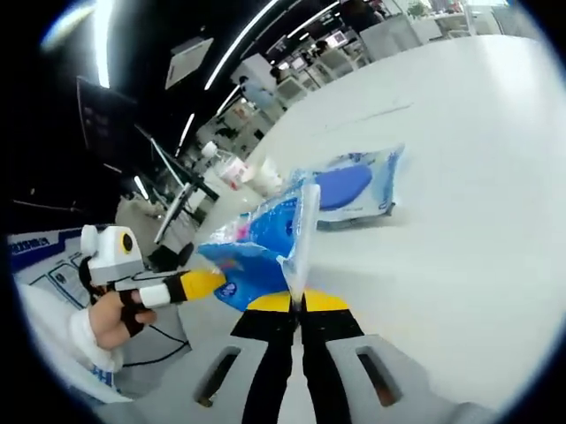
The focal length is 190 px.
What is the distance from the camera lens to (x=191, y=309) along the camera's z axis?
0.343 metres

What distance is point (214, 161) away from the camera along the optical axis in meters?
0.351

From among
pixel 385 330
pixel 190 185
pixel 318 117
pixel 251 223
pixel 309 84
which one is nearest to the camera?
pixel 385 330

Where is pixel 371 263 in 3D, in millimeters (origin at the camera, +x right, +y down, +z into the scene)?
(76, 57, 166)

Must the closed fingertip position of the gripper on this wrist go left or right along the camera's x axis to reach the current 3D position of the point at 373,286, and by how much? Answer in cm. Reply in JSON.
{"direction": "right", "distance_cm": 6.2}

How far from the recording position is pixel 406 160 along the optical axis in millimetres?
211

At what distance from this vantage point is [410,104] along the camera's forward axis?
0.271m

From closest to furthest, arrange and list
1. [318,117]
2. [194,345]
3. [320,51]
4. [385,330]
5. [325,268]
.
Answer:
[385,330], [325,268], [194,345], [318,117], [320,51]

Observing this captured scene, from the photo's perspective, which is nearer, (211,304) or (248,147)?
(211,304)

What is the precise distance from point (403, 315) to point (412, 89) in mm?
432

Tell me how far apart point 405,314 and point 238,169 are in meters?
0.361

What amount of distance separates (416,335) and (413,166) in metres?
0.190

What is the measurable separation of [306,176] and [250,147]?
201.00 inches

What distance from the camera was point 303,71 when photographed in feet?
9.482

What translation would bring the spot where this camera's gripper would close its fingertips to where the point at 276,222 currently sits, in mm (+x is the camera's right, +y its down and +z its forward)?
(-26, -42, 20)

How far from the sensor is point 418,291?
117 millimetres

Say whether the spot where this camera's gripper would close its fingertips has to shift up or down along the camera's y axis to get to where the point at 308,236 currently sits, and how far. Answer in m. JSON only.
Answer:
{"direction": "up", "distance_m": 0.039}

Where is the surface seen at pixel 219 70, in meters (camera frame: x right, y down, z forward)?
(-2.157, -3.927, 4.041)

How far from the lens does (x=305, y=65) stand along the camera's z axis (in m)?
2.778

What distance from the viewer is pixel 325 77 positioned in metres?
3.285

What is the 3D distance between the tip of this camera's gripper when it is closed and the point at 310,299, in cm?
4.0

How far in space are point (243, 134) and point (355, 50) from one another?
145.42 inches

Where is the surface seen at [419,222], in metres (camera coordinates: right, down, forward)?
(0.124, 0.016, 0.154)

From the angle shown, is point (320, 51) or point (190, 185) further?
point (320, 51)

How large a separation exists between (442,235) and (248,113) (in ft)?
18.720

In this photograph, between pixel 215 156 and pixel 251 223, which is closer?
pixel 251 223

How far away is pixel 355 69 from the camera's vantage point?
2.059 metres
